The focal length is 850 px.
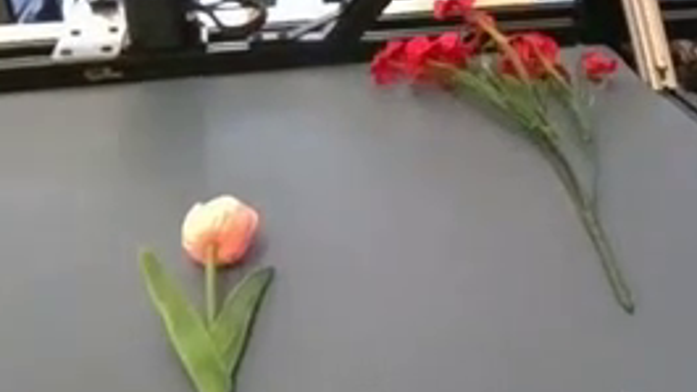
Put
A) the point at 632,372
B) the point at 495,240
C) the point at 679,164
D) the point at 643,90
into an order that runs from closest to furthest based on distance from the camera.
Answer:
1. the point at 632,372
2. the point at 495,240
3. the point at 679,164
4. the point at 643,90

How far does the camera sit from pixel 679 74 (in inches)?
29.34

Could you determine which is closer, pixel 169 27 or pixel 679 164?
pixel 679 164

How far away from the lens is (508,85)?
2.013 ft

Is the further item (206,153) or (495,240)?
(206,153)

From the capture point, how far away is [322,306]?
40.2 centimetres

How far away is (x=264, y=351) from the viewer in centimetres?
37.3

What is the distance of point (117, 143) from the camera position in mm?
583

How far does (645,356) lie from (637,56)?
1.200ft

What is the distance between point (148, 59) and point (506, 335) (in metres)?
0.420

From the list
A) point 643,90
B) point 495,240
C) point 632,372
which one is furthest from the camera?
point 643,90

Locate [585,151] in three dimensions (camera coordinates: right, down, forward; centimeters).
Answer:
(15.1, -2.8, 53.9)

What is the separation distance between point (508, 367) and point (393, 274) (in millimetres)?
90

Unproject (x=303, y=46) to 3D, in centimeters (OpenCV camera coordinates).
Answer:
(-3.3, -11.6, 69.6)

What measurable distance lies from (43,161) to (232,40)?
0.206m

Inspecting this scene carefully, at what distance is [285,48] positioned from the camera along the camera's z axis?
27.36 inches

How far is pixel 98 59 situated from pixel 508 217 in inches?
14.61

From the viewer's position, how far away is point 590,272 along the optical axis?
1.360 ft

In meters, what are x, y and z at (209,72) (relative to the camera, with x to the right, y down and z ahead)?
(-0.107, -0.095, 0.693)

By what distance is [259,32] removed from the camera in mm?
712

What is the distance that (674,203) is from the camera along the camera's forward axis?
0.471m

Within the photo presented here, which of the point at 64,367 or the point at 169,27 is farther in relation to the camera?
the point at 169,27

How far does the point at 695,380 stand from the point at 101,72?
513 mm
